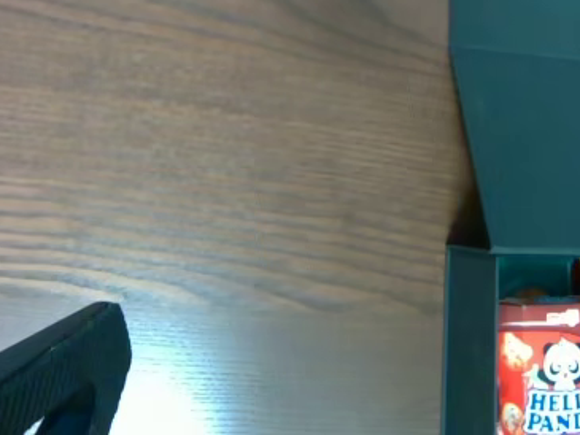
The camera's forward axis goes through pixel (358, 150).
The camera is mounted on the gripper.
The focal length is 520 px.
Prompt: hey, could you tell me where the red snack packet is compared to the gripper's fingertips? i'd like x, y, z in millimeters, with the camera's axes being x right, y down, z forward.
Response: (122, 84, 233)

